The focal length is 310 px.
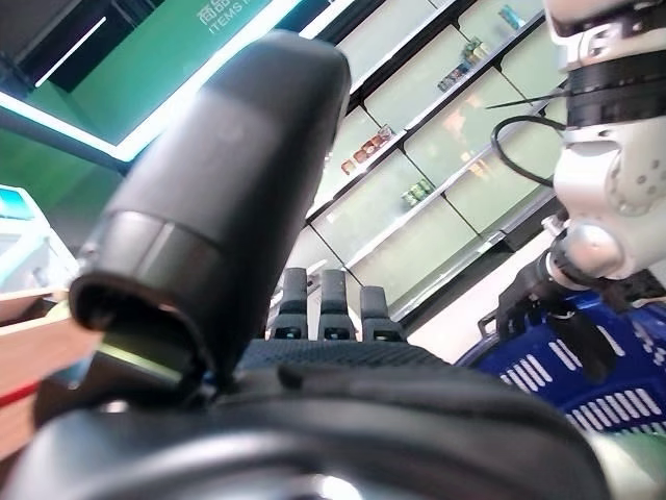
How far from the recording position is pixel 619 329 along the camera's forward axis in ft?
1.556

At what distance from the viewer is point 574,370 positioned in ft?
1.747

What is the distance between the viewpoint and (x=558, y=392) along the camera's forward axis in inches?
21.48

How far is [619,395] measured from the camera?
502 millimetres
